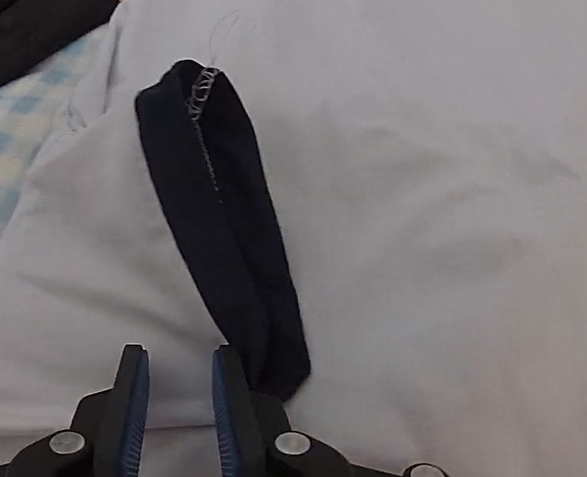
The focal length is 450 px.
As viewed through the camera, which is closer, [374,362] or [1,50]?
[374,362]

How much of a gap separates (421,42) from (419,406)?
0.497 feet

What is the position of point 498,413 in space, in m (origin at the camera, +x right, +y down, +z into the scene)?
(0.052, 0.040, 0.093)

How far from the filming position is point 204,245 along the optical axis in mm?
119

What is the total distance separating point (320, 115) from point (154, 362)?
10.3cm

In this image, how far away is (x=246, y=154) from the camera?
0.130 m

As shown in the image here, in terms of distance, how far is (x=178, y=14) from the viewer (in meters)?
0.203

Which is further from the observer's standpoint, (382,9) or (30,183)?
(382,9)

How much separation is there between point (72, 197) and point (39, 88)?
0.108 m

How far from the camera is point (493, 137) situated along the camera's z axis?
14.6 centimetres

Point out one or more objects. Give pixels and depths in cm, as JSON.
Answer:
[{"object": "navy sleeve cuff", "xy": [231, 208], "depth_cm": 12.5}, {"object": "shirt", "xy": [469, 136], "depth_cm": 14.8}]

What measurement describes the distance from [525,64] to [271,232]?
140 millimetres

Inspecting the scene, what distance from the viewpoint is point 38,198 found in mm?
135

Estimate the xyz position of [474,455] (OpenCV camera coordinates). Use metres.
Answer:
(0.046, 0.050, 0.090)

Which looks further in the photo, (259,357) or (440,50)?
(440,50)

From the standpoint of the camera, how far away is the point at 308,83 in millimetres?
170

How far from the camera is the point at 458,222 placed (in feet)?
0.408

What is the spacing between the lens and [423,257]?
0.120 metres
